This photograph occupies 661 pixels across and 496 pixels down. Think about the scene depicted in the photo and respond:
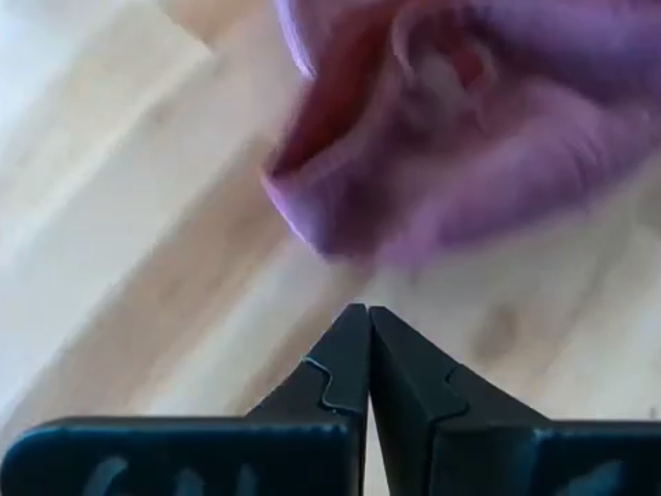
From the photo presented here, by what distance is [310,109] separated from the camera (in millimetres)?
172

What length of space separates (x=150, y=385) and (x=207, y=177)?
9.5 centimetres

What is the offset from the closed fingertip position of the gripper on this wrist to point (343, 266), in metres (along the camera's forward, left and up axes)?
(0.098, 0.005, 0.011)

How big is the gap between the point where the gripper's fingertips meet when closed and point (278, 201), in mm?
77

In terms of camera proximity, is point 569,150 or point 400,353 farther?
point 569,150

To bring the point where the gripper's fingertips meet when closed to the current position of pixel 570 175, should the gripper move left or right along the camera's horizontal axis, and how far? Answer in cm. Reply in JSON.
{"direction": "right", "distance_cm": 8.4}

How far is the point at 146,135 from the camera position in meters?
0.207

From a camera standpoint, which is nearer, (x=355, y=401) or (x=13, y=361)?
(x=355, y=401)

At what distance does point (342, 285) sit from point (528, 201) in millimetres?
87

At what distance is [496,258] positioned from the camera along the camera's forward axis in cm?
21.8

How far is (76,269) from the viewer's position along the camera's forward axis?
19.3 centimetres

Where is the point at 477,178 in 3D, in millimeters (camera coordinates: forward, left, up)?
(175, -58, 27)

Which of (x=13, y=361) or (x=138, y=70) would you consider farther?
(x=138, y=70)

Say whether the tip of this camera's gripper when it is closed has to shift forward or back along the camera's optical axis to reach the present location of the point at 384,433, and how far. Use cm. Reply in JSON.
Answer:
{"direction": "back", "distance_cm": 2.2}

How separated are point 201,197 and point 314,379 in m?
0.154

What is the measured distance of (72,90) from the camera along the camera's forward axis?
0.207m

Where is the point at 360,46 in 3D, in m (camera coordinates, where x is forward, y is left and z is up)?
(0.187, -0.012, 0.084)

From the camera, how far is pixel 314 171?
0.168m

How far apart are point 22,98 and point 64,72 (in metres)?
0.022

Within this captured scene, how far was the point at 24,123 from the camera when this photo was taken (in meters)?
0.201

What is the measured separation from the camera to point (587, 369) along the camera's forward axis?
21.4cm

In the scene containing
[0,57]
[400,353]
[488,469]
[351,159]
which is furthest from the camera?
[0,57]

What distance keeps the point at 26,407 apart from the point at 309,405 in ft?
0.579

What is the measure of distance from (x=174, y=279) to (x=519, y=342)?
6.45 inches

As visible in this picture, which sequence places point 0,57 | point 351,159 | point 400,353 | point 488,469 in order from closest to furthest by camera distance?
point 488,469
point 400,353
point 351,159
point 0,57

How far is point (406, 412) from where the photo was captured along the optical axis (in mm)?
73

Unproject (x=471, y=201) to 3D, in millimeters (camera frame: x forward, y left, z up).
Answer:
(170, -54, 18)
